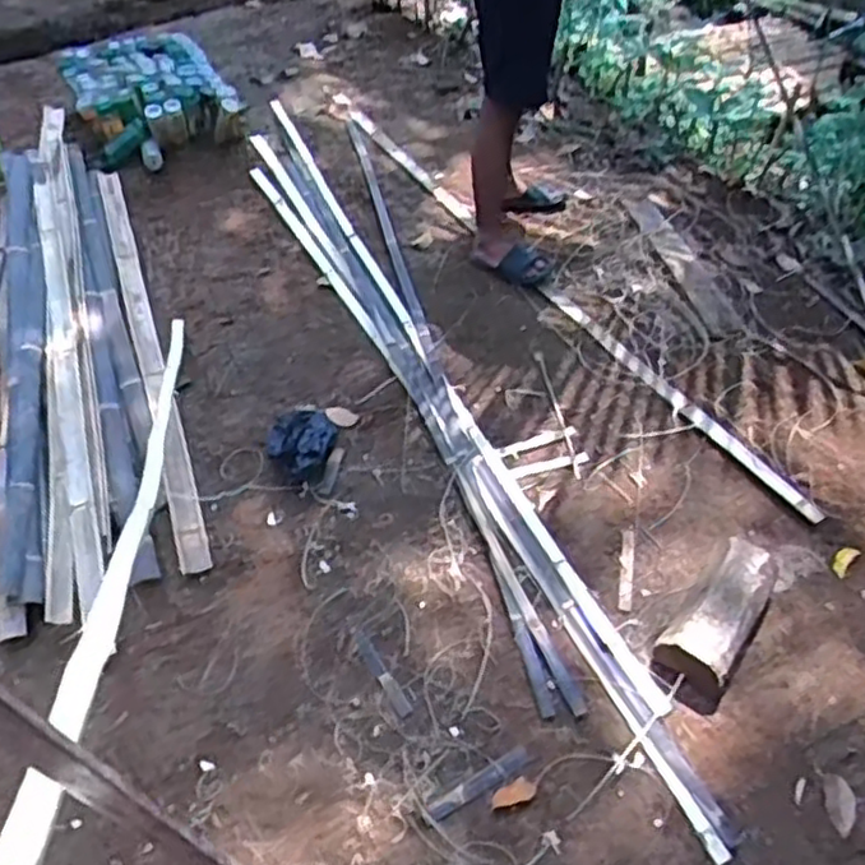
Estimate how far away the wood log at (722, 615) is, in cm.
165.0
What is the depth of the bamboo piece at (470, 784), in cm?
151.3
